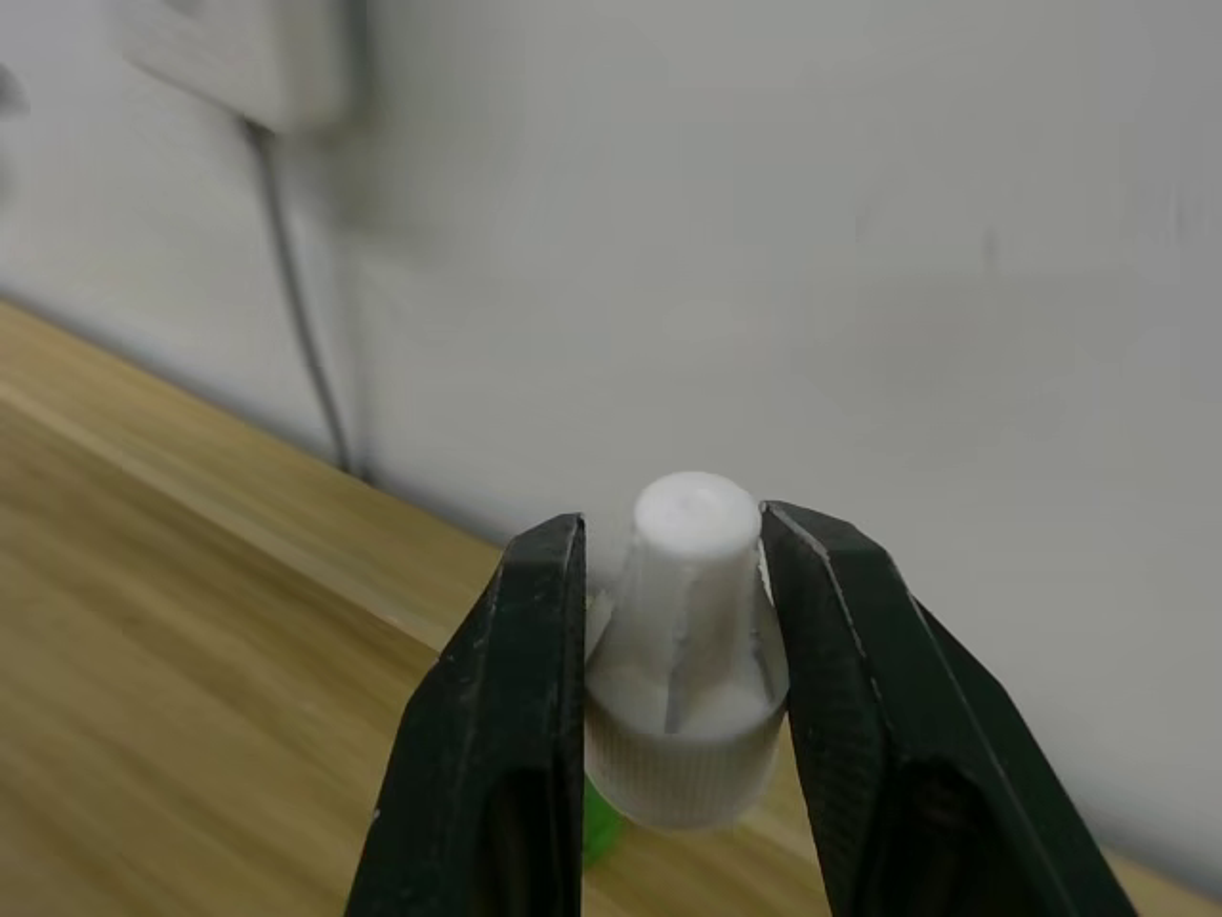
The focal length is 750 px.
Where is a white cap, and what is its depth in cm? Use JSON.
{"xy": [684, 640], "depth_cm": 8.1}
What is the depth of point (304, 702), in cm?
25.8
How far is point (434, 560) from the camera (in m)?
0.31
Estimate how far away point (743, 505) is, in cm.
8.3
